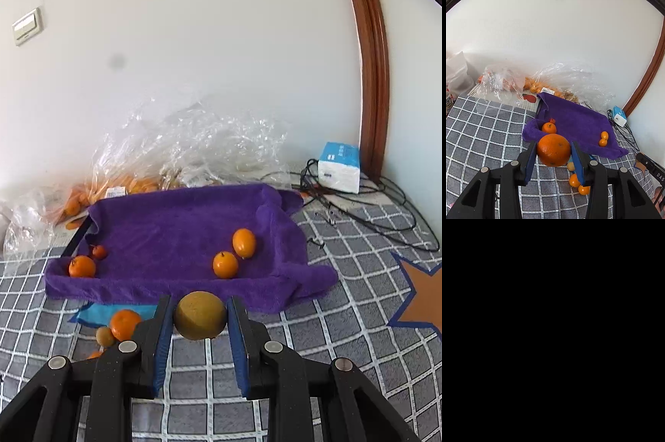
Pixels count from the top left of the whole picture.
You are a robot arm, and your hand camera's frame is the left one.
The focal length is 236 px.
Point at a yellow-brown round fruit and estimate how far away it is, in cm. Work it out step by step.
Position in the image: (200, 314)
Endpoints: (200, 290), (200, 340)
Size in pixels = 340 - 290 = 50 px
True size ≈ 2.5 cm
Distance from the camera = focal length × true size / size in pixels = 236 × 2.5 / 50 = 11.8 cm
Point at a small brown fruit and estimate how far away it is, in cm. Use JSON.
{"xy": [105, 336], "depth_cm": 23.7}
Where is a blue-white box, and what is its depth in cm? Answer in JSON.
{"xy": [338, 167], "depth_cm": 37.8}
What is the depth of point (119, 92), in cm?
42.1
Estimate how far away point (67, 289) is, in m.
0.299
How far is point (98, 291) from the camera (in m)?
0.281
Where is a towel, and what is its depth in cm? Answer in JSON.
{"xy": [172, 226], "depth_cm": 38.5}
